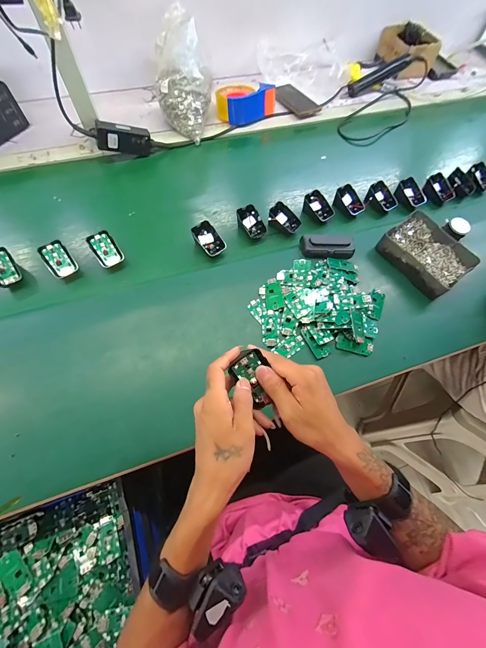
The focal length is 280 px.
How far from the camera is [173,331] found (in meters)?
0.487

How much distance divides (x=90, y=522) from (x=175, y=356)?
30.1cm

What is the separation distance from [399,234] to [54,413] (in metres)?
0.711

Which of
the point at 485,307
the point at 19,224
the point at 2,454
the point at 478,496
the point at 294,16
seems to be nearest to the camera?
the point at 2,454

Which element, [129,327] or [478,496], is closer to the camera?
[129,327]

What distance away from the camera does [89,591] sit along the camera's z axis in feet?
1.355

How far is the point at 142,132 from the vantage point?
65.5cm

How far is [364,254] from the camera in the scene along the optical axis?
0.586 metres

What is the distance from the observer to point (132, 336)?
47.8 centimetres

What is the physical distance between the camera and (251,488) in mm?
642

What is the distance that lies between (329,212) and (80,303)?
53.9cm

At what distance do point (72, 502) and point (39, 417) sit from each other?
170mm

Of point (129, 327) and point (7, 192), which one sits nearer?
point (129, 327)

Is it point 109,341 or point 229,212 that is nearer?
point 109,341

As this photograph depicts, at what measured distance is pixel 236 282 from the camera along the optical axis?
1.769 feet

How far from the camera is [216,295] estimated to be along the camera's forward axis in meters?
0.524

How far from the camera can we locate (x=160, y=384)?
0.458 metres

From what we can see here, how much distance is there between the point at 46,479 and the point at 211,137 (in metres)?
0.799

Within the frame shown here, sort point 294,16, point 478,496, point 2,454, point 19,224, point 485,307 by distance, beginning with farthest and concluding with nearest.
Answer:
point 294,16 → point 478,496 → point 19,224 → point 485,307 → point 2,454

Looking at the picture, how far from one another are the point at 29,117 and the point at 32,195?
8.27 inches

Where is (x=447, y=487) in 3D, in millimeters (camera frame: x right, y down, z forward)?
(689, 551, 945)

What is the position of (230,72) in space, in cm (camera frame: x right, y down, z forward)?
(-7.3, -142.5, 158.5)

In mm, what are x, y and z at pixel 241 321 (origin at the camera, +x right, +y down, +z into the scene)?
(-2, -5, 505)
